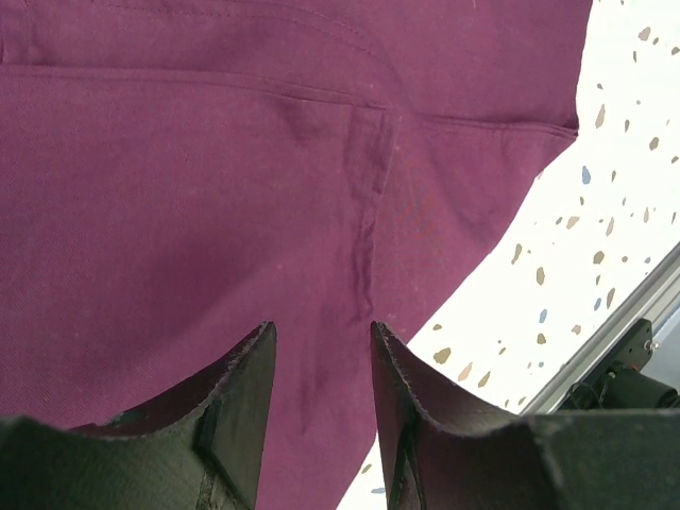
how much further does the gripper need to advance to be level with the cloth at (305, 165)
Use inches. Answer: ~3.0 inches
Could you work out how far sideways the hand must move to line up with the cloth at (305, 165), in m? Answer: 0.010 meters to the left
